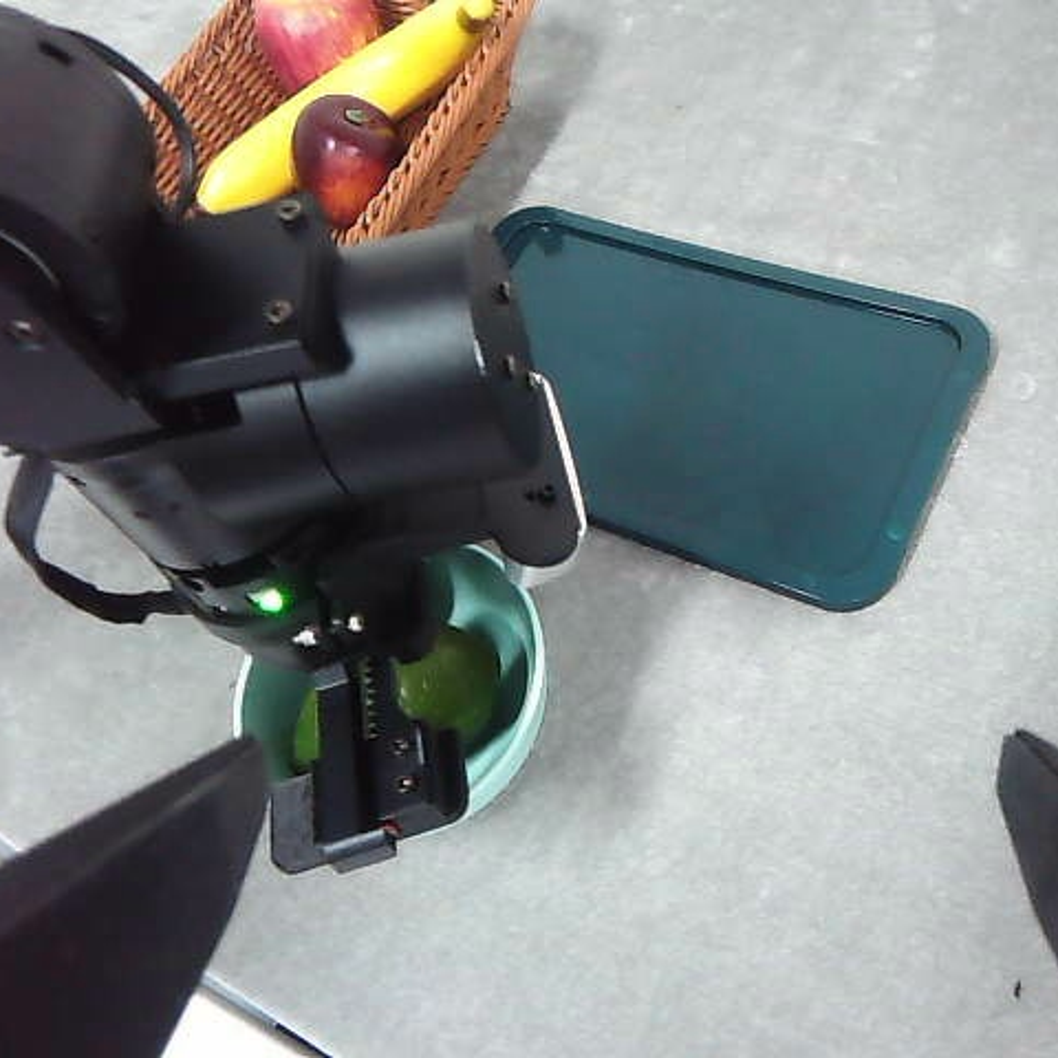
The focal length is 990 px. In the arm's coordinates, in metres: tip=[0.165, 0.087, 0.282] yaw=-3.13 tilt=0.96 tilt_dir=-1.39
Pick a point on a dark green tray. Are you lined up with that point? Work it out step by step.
Dark green tray: pixel (761, 417)
Going straight down, the gripper lands at: (799, 1024)
Gap right in the picture ≈ 0.004 m
Gap up in the picture ≈ 0.250 m
Picture right, in the arm's axes = (cos(yaw), sin(yaw)) = (cos(-3.13), sin(-3.13)) = (-1.000, -0.012)
Picture up, in the arm's axes = (-sin(yaw), cos(yaw)) = (0.012, -1.000)
Move = gap right × picture right + gap up × picture up = 0.004 × (-1.000, -0.012) + 0.250 × (0.012, -1.000) = (-0.001, -0.250) m
New position = tip + move = (0.165, 0.087) + (-0.001, -0.250) = (0.164, -0.163) m
Distance to move = √((-0.001)² + (-0.250)²) = 0.250 m
Lined up (within 0.02 m)? 0.250 ≥ 0.02, so no
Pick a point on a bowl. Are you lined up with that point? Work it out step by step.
Bowl: pixel (510, 710)
Going straight down, the gripper lands at: (799, 1024)
Gap right in the picture ≈ -0.102 m
Gap up in the picture ≈ 0.108 m
Picture right, in the arm's axes = (cos(yaw), sin(yaw)) = (cos(-3.13), sin(-3.13)) = (-1.000, -0.012)
Picture up, in the arm's axes = (-sin(yaw), cos(yaw)) = (0.012, -1.000)
Move = gap right × picture right + gap up × picture up = -0.102 × (-1.000, -0.012) + 0.108 × (0.012, -1.000) = (0.103, -0.107) m
New position = tip + move = (0.165, 0.087) + (0.103, -0.107) = (0.268, -0.020) m
Distance to move = √(0.103² + (-0.107)²) = 0.149 m
Lined up (within 0.02 m)? 0.149 ≥ 0.02, so no
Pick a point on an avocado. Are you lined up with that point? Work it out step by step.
Avocado: pixel (450, 677)
Going straight down, the gripper lands at: (799, 1024)
Gap right in the picture ≈ -0.115 m
Gap up in the picture ≈ 0.109 m
Picture right, in the arm's axes = (cos(yaw), sin(yaw)) = (cos(-3.13), sin(-3.13)) = (-1.000, -0.012)
Picture up, in the arm's axes = (-sin(yaw), cos(yaw)) = (0.012, -1.000)
Move = gap right × picture right + gap up × picture up = -0.115 × (-1.000, -0.012) + 0.109 × (0.012, -1.000) = (0.116, -0.108) m
New position = tip + move = (0.165, 0.087) + (0.116, -0.108) = (0.281, -0.021) m
Distance to move = √(0.116² + (-0.108)²) = 0.158 m
Lined up (within 0.02 m)? 0.158 ≥ 0.02, so no
